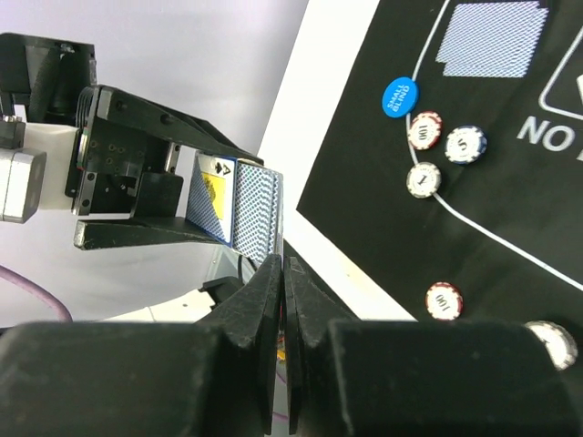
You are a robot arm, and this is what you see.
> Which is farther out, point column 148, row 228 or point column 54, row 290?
point column 54, row 290
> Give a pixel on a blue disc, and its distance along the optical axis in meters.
column 400, row 96, 0.446 m
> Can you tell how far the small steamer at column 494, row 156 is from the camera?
not in the image
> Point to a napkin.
no napkin in this image
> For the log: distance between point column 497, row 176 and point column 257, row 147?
about 0.504 m
